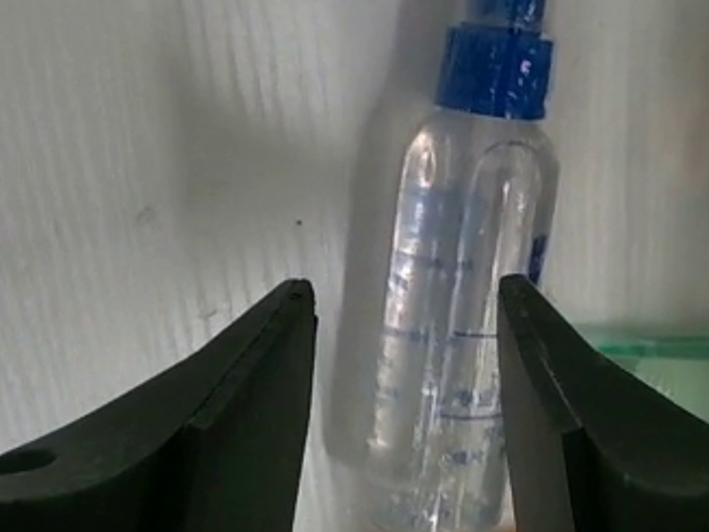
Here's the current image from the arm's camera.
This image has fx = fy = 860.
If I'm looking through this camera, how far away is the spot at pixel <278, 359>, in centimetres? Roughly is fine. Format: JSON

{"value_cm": 12}

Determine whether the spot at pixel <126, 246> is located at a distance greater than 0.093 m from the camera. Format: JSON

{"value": true}

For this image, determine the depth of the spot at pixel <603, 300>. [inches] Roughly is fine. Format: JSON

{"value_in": 9}

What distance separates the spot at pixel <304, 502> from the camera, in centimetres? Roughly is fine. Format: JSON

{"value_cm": 20}

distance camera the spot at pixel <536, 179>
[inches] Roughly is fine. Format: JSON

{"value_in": 7}

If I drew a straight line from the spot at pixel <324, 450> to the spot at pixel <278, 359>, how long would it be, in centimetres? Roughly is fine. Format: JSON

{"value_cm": 9}

